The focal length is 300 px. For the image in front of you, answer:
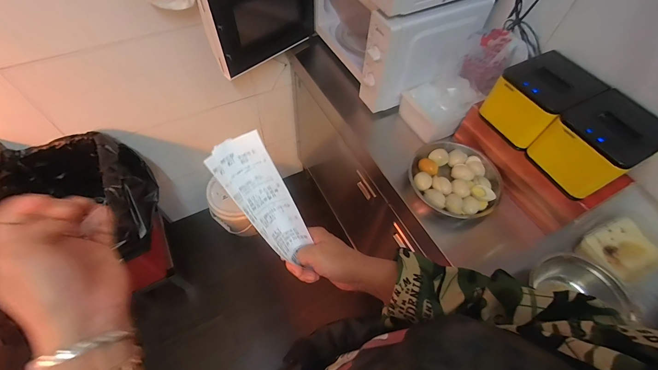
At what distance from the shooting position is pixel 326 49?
1042 mm

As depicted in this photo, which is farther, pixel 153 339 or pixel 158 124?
pixel 153 339

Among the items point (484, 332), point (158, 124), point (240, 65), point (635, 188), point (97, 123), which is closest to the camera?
point (484, 332)

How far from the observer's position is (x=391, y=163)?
2.497 ft

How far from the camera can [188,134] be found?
122.2cm

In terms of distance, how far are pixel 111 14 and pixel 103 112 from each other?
0.323 meters

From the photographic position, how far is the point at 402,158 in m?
0.765

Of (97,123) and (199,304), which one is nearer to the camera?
(97,123)

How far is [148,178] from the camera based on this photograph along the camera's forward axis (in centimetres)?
109.5

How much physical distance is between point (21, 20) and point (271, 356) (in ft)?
4.659

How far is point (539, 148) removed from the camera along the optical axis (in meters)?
0.598

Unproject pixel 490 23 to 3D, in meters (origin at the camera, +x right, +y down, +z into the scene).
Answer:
(0.416, -0.415, 0.766)

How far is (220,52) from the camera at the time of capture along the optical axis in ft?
2.745

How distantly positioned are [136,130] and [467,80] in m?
1.140

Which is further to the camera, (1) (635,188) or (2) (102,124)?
(2) (102,124)

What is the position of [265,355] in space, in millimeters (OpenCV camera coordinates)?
(-286, 773, 1346)

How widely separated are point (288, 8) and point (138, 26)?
0.452 meters

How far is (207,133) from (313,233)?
1.036 m

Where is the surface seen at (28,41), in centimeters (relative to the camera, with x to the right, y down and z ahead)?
(-76.9, -36.8, 76.2)

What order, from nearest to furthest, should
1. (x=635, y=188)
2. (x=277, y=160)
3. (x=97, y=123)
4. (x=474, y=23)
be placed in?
1. (x=635, y=188)
2. (x=474, y=23)
3. (x=97, y=123)
4. (x=277, y=160)

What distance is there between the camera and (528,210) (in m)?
0.693

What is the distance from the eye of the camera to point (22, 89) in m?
0.813

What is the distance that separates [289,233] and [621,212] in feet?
2.456
